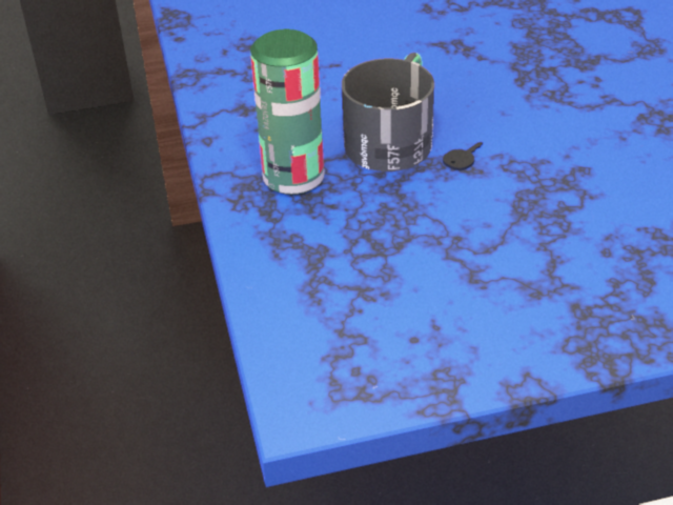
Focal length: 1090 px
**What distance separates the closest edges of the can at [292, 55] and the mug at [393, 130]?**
2.8 centimeters

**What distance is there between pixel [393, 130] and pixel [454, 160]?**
6.7 centimeters

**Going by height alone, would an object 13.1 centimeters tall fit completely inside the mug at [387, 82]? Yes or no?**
no

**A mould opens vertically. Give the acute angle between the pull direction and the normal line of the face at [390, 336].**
0 degrees

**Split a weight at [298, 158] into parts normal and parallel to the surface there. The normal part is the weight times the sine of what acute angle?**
0 degrees

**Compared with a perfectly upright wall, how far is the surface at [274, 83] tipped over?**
0 degrees

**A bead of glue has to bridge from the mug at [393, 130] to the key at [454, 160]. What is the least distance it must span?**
1.4 centimeters

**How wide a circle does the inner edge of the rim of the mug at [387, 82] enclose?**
7.5 centimeters

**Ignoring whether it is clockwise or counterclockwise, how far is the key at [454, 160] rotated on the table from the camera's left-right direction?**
46 degrees

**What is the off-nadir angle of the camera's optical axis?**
48 degrees

